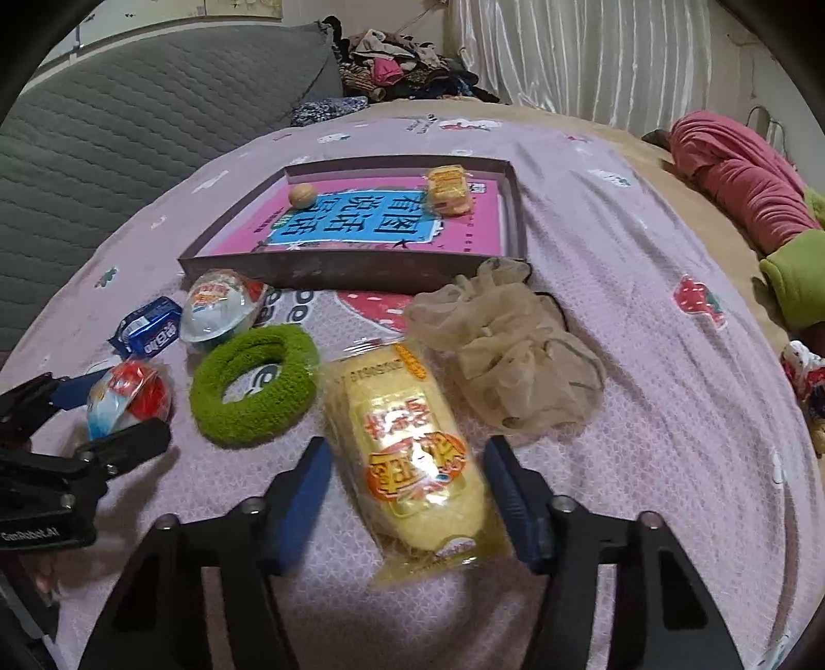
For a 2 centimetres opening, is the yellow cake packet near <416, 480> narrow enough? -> no
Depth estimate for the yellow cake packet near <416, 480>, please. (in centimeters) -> 9.7 centimetres
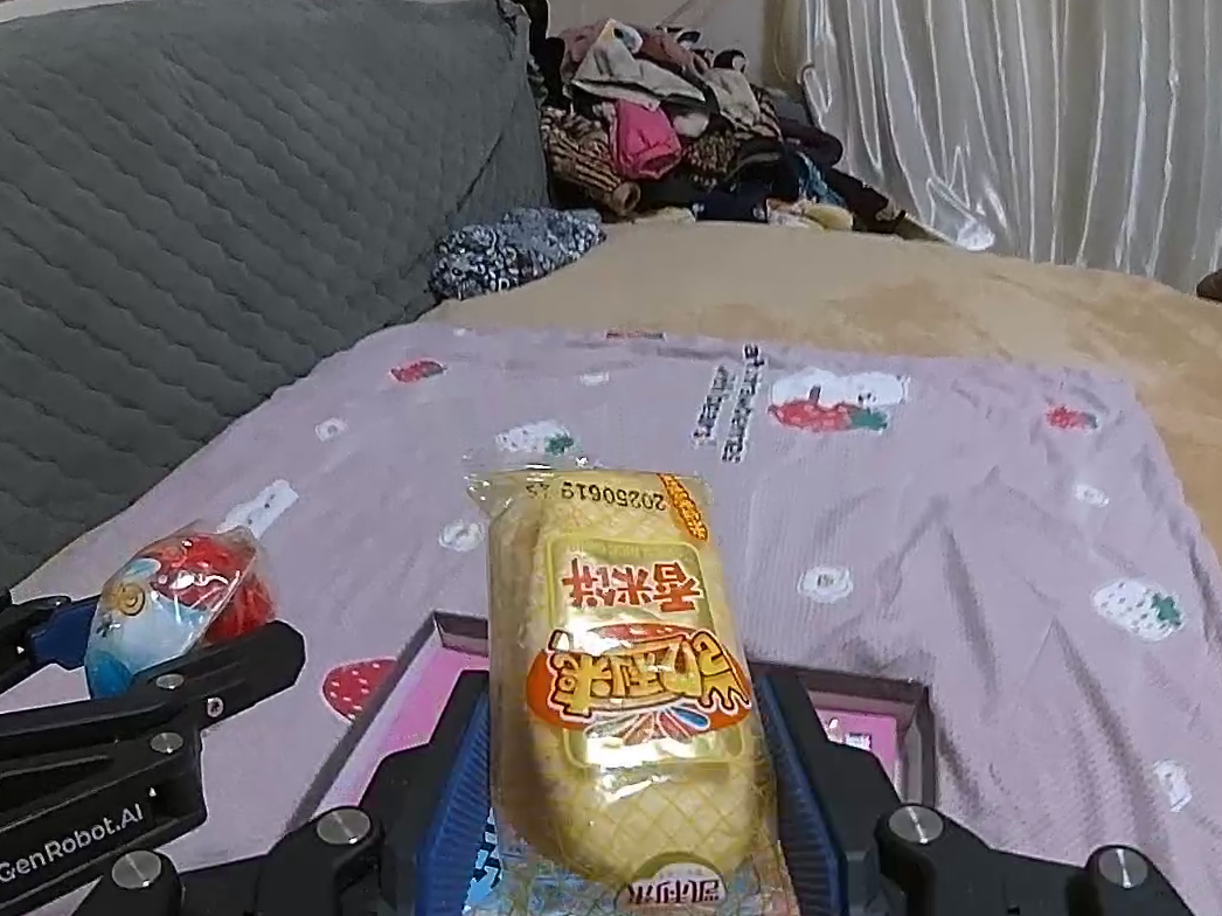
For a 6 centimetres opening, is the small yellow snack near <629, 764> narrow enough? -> yes
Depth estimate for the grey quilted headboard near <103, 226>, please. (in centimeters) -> 60.4 centimetres
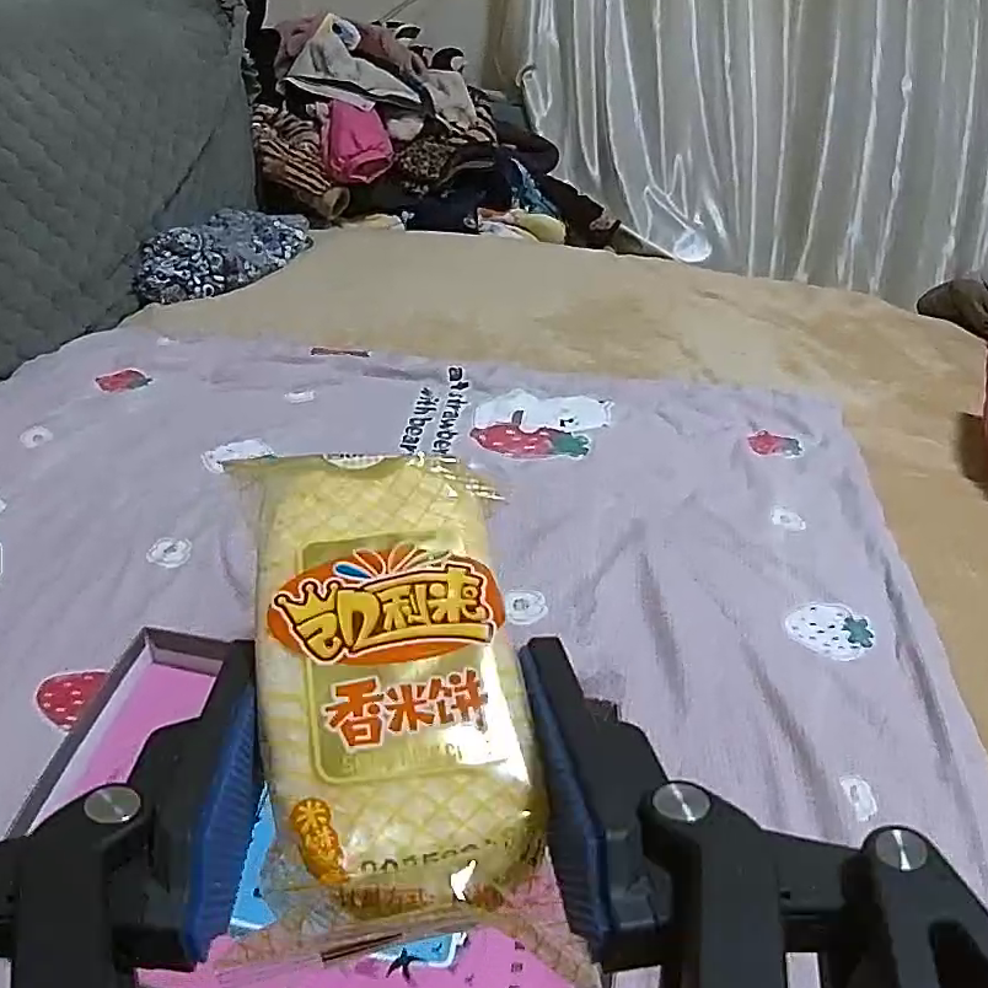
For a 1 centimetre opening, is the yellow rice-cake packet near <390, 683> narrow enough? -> no
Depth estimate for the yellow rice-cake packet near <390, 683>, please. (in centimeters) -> 10.1 centimetres
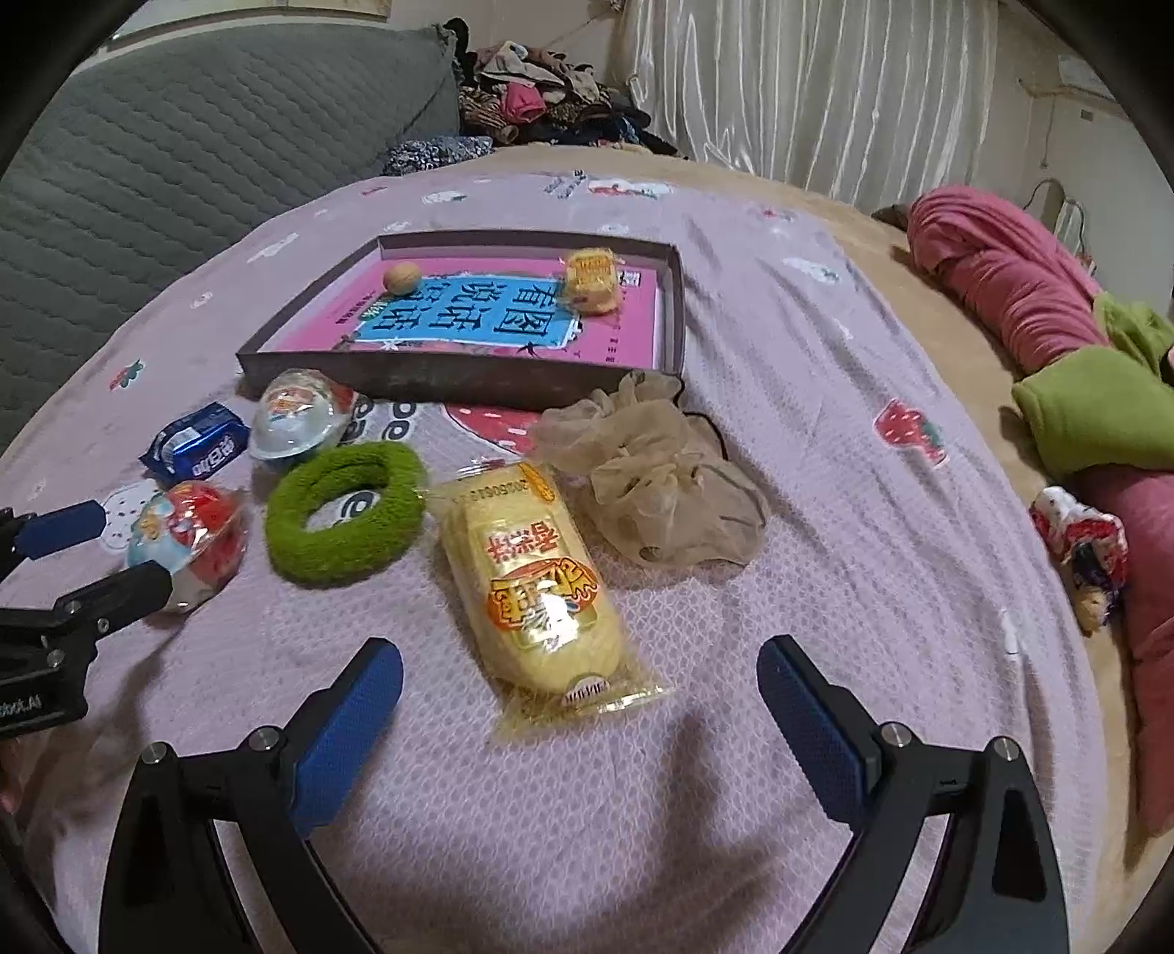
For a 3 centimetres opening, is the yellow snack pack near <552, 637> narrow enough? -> no
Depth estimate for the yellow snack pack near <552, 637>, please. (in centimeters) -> 12.6 centimetres
